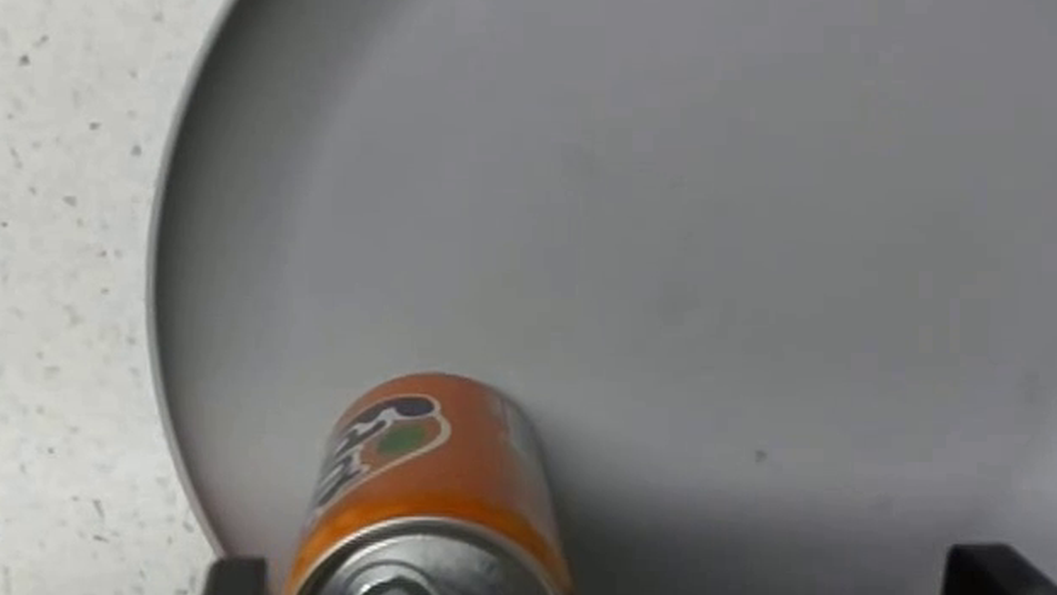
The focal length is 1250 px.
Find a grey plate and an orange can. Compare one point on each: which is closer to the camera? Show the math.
Grey plate: at (749, 154), depth ≈ 29.9 cm
Orange can: at (432, 580), depth ≈ 22.5 cm
Comparison: 22.5 < 29.9
Answer: orange can
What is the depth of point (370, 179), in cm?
30.2
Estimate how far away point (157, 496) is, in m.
0.327
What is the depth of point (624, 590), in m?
0.332
